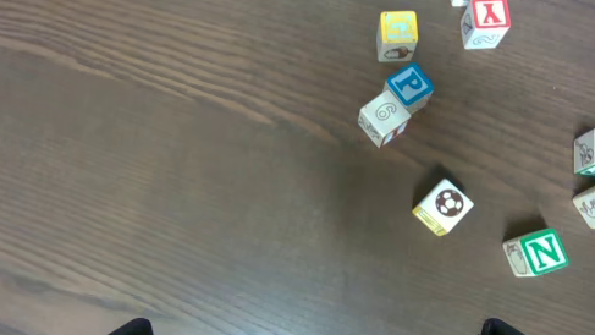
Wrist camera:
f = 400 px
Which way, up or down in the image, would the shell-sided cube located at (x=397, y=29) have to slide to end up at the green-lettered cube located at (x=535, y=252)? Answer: down
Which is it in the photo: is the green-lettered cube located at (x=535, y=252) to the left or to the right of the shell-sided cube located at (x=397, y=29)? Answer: right
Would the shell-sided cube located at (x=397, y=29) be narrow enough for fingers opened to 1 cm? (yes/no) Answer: no
